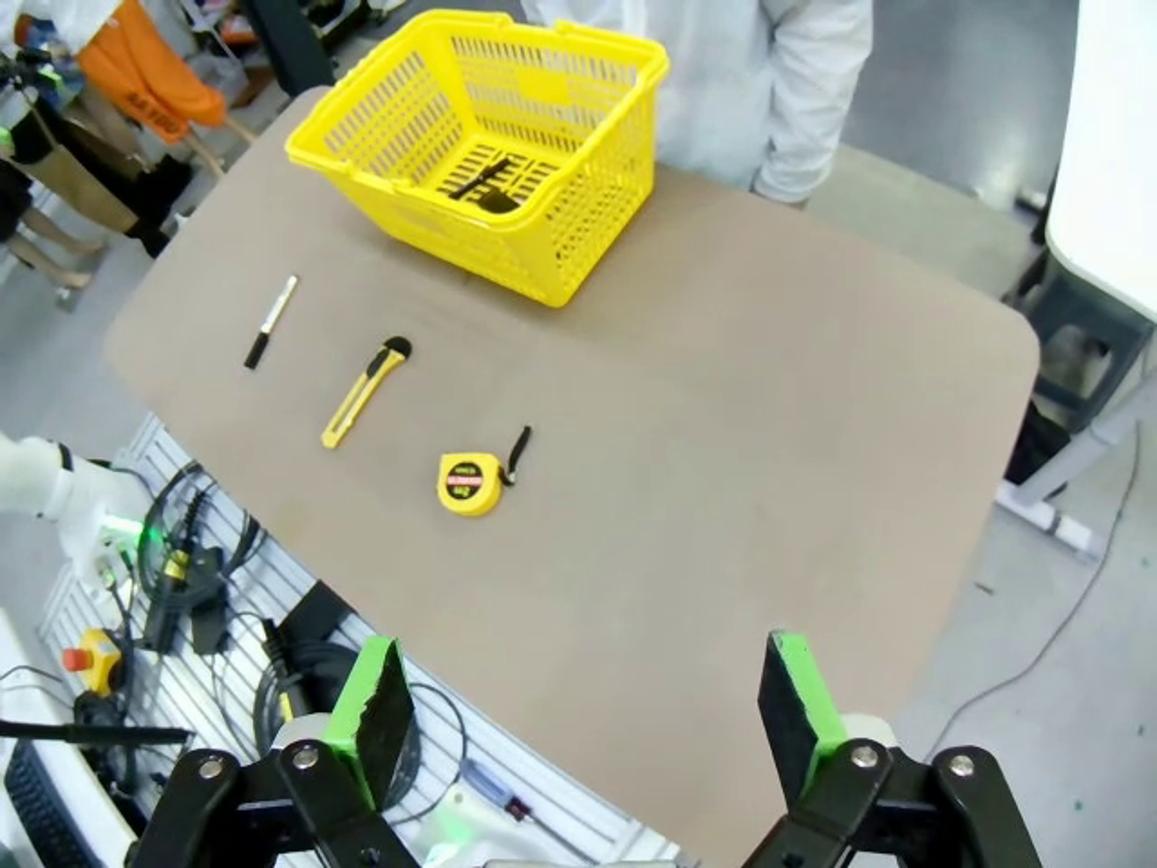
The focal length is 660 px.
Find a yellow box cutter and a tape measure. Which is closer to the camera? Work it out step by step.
Yellow box cutter: at (395, 351), depth ≈ 69.6 cm
Tape measure: at (472, 478), depth ≈ 60.5 cm
Comparison: 60.5 < 69.6
Closer: tape measure
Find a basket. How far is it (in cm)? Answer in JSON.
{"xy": [467, 98], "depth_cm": 74.6}
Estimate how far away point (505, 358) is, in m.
0.669
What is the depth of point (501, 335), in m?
0.682
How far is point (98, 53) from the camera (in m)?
1.664
